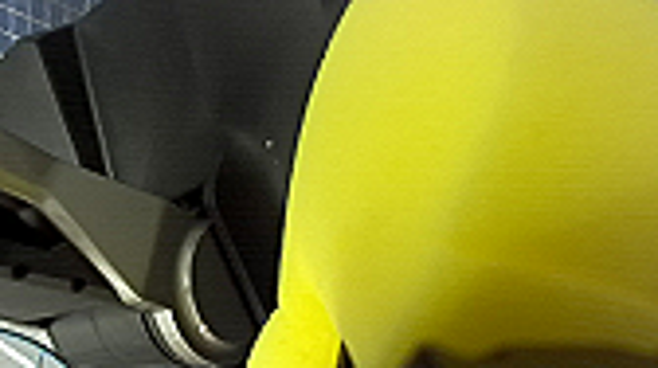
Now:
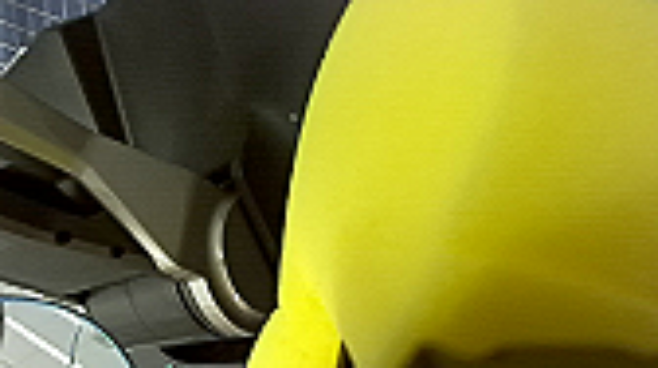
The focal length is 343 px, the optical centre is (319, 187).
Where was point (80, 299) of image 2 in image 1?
[43, 325]
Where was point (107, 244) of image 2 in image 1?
[67, 278]
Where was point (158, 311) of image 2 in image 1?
[123, 342]
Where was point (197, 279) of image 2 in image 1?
[162, 311]
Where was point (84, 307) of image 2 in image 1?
[47, 333]
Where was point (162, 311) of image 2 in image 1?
[126, 340]
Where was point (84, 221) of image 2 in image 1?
[43, 254]
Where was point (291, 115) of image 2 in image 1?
[268, 142]
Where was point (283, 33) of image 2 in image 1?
[262, 58]
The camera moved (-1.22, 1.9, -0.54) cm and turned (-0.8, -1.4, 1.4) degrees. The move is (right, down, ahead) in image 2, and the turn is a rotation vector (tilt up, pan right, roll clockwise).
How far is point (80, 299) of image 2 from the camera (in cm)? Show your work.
Match in image 1: (43, 325)
Lens distortion: small
Without the rotation = (43, 325) rotated by (0.8, 1.4, -1.4) degrees = (61, 323)
Shift in y = 323 − 299 = 24 px
Pixels from centre = 323 − 187 = 136 px
Depth = (focal length × move down − pixels from centre × move ahead) / shift = (343 × 1.9 − 136 × (-0.54)) / 24 = (651.7 − (-73.44)) / 24 = 725.14 / 24 = 30.2 cm
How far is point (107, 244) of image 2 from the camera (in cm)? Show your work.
Match in image 1: (67, 278)
Lens distortion: small
Without the rotation = (67, 278) rotated by (0.8, 1.4, -1.4) degrees = (83, 277)
Shift in y = 277 − 244 = 33 px
Pixels from centre = 277 − 187 = 90 px
Depth = (focal length × move down − pixels from centre × move ahead) / shift = (343 × 1.9 − 90 × (-0.54)) / 33 = (651.7 − (-48.6)) / 33 = 700.3 / 33 = 21.2 cm
